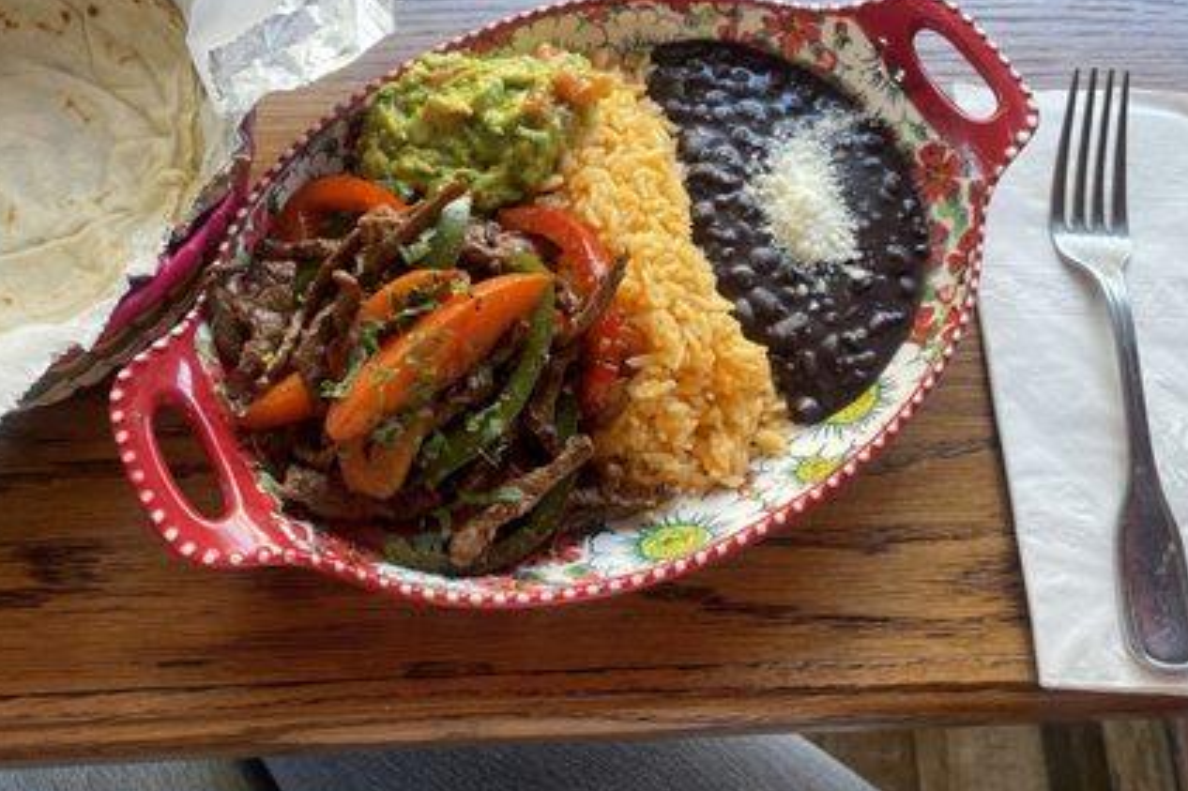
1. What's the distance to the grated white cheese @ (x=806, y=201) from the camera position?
0.728 meters.
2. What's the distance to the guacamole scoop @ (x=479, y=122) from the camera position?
0.727 meters.
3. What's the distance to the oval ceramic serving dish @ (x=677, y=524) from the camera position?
0.687 meters.
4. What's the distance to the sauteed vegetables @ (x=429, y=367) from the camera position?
0.672 meters.
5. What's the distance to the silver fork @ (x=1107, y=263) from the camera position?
0.739 meters.
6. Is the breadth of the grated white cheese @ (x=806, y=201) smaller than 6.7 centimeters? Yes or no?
Yes.
